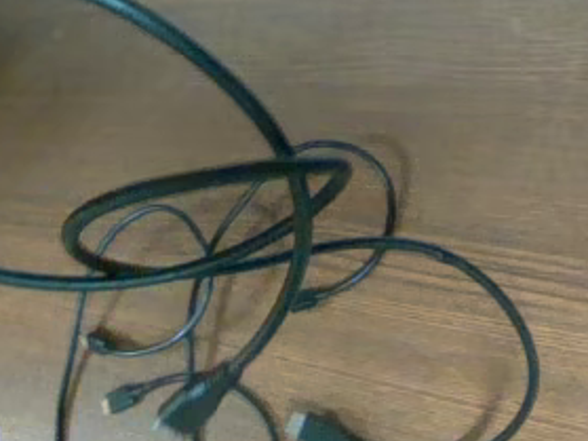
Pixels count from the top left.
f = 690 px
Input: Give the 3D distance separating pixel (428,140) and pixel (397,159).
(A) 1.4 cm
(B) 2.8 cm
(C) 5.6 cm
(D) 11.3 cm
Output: B
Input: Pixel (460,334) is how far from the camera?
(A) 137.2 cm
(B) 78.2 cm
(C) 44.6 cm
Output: C
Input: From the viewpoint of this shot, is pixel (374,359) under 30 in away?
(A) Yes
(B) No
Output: A
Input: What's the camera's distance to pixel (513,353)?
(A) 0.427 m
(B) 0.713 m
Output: A
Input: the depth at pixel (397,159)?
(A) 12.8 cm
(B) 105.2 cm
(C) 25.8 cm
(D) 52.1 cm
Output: D
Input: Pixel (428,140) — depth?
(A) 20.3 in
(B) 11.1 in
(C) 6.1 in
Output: A
